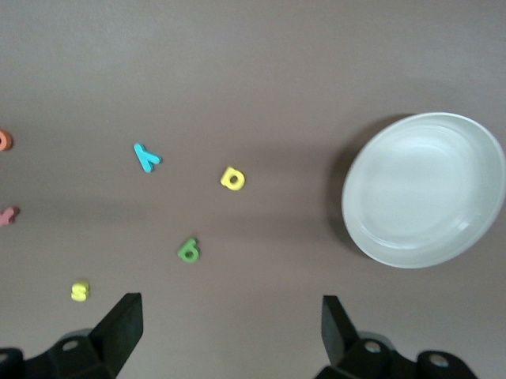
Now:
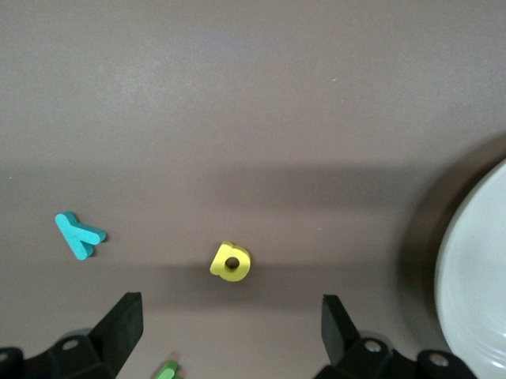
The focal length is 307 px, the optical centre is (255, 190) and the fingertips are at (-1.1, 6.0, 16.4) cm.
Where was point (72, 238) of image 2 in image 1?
[143, 158]
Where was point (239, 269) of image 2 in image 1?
[238, 183]
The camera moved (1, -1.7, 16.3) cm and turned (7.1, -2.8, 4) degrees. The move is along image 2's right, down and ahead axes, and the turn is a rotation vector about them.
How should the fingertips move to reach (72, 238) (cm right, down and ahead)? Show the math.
Same point in image 1: (143, 158)
Lens distortion: small
Without the rotation = (143, 158) rotated by (-7.1, 2.8, -4) degrees = (159, 204)
Disparity in x = 159 − 72 = 87 px
Pixels from centre = 159 − 255 = -96 px
Depth = (focal length × move right − pixels from centre × move ahead) ÷ disparity = (307 × 1 − (-96) × 16.3) ÷ 87 = (307 − (-1564.8)) ÷ 87 = 1871.8 ÷ 87 = 21.5 cm
Right of the camera = (x − centre x) × depth ÷ focal length = (72 − 255) × 21.5 ÷ 307 = -12.8 cm
Down from the camera = (y − centre y) × depth ÷ focal length = (238 − 190) × 21.5 ÷ 307 = 3.4 cm
Offset = (right, down, depth) − fingertips = (-12.8, 3.4, 21.5) − (-1.1, 6.0, 16.4) = (-11.7, -2.6, 5.1) cm
Between the fingers? no
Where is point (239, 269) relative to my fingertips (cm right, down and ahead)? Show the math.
Same point in image 1: (238, 183)
Lens distortion: small
Without the rotation = (238, 183) rotated by (-7.1, 2.8, -4) degrees = (254, 222)
Disparity in y = 222 − 269 = -47 px
Pixels from centre = 222 − 190 = 32 px
Depth = (focal length × move down − pixels from centre × move ahead) ÷ disparity = (307 × (-1.7) − 32 × 16.3) ÷ (-47) = (-521.9 − 521.6) ÷ (-47) = -1043.5 ÷ (-47) = 22.2 cm
Right of the camera = (x − centre x) × depth ÷ focal length = (239 − 255) × 22.2 ÷ 307 = -1.2 cm
Down from the camera = (y − centre y) × depth ÷ focal length = (269 − 190) × 22.2 ÷ 307 = 5.7 cm
Offset = (right, down, depth) − fingertips = (-1.2, 5.7, 22.2) − (-1.1, 6.0, 16.4) = (-0.1, -0.3, 5.8) cm
Between the fingers? no
